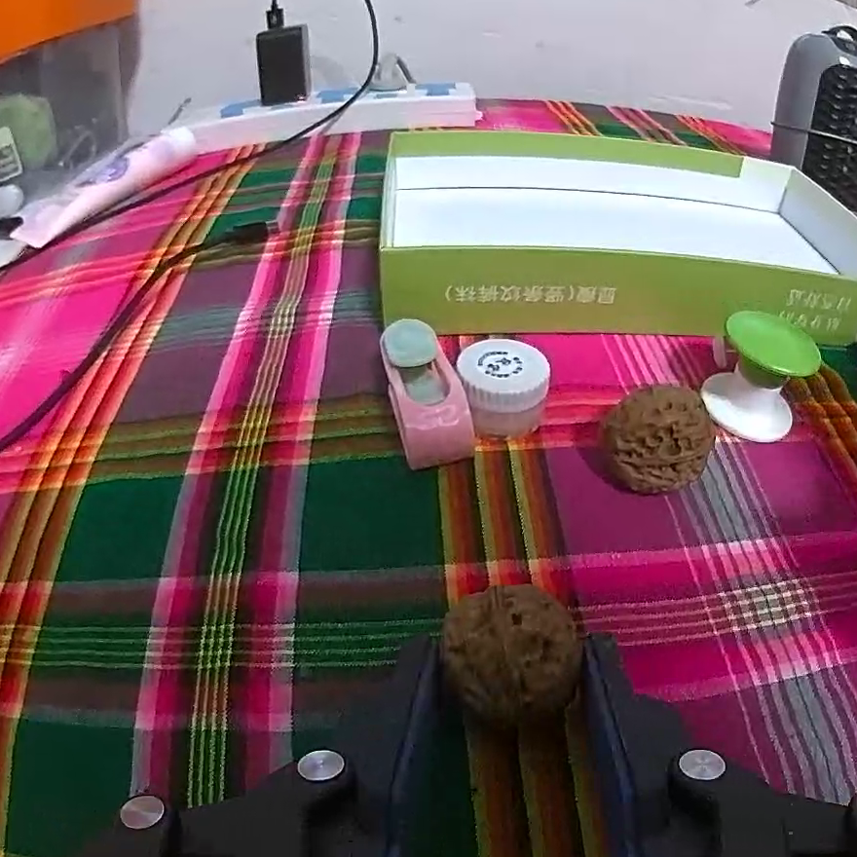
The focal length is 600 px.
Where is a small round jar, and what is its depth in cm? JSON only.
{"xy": [505, 379], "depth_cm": 16.2}
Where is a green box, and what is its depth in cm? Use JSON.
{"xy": [505, 229], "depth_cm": 26.4}
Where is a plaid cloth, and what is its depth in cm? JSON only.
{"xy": [165, 590], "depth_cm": 13.3}
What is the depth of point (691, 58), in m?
0.508
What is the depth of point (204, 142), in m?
0.360
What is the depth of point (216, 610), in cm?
13.1
